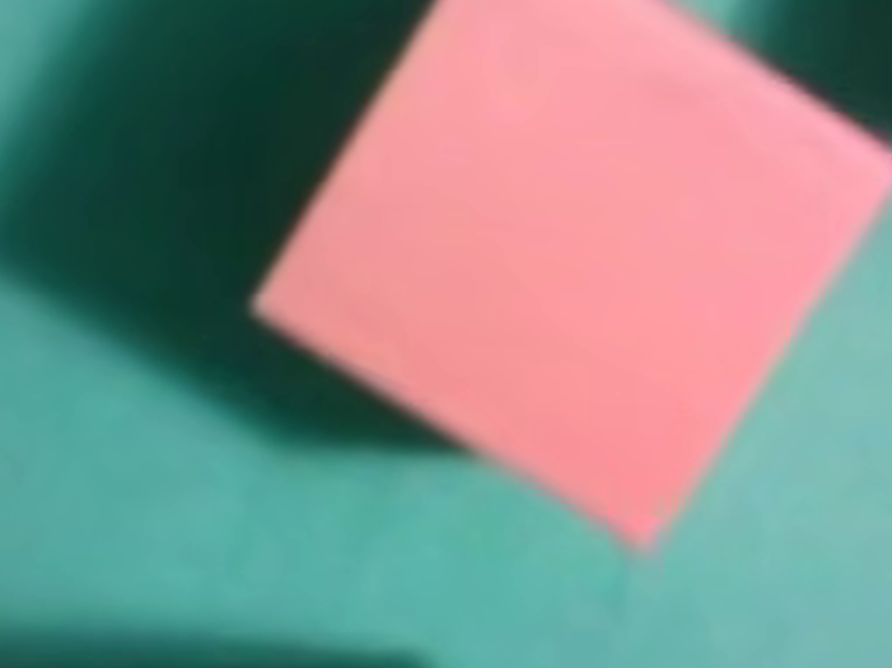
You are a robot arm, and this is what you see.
In reality, the loose cube at 585,215 is 3.1 centimetres wide.
The camera sees the loose cube at 585,215 at a depth of 11.0 centimetres.
